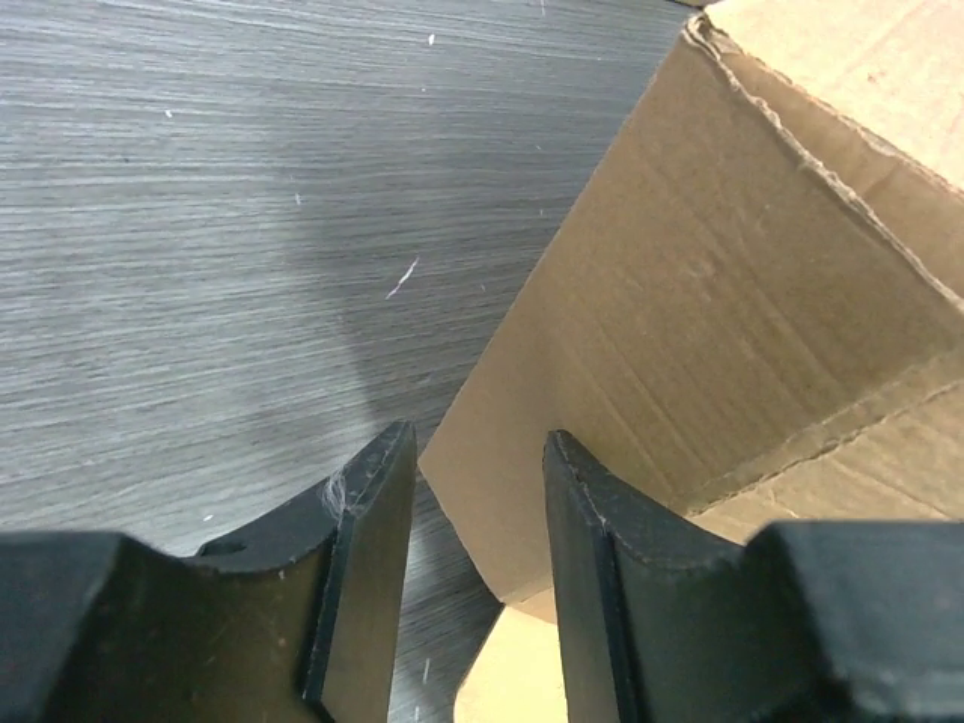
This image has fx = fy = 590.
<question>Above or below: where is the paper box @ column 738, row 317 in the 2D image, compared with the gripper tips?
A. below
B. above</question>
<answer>B. above</answer>
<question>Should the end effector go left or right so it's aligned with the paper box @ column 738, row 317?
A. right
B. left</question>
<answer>A. right</answer>
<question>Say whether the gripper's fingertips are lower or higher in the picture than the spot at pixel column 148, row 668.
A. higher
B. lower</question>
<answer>A. higher</answer>
